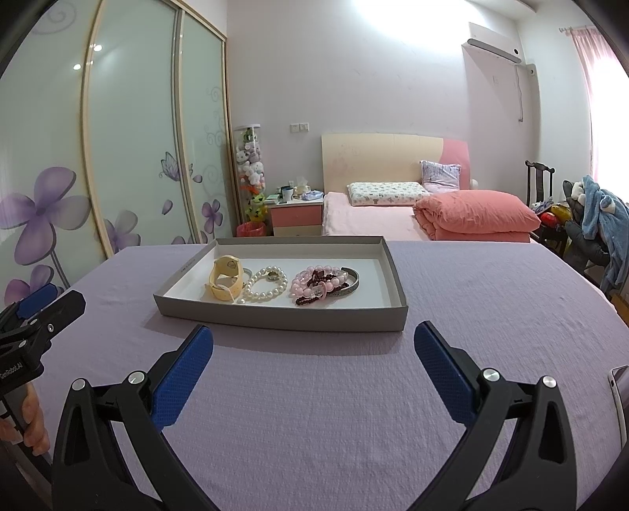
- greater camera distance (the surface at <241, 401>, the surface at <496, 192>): surface at <496, 192>
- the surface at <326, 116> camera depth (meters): 1.985
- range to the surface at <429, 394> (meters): 0.173
